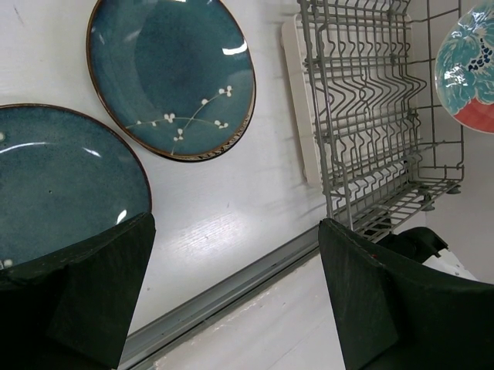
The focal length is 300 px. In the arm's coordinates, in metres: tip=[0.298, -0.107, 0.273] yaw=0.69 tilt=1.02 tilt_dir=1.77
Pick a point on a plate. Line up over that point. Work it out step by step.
Plate: pixel (170, 62)
Going straight down, the gripper lands at: (112, 195)
Gap right in the image ≈ 0.067 m
Gap up in the image ≈ 0.164 m
Image right, in the arm's axes = (cos(yaw), sin(yaw)) = (cos(0.69), sin(0.69)) = (0.771, 0.637)
Image up, in the arm's axes = (-sin(yaw), cos(yaw)) = (-0.637, 0.771)
Move = gap right * image right + gap up * image up = 0.067 * (0.771, 0.637) + 0.164 * (-0.637, 0.771) = (-0.053, 0.169) m
Target = tip + move = (0.298, -0.107) + (-0.053, 0.169) = (0.245, 0.062) m
Length of the move = sqrt((-0.053)^2 + 0.169^2) = 0.177 m
Lined up already (within 0.02 m)? 0.177 >= 0.02, so no
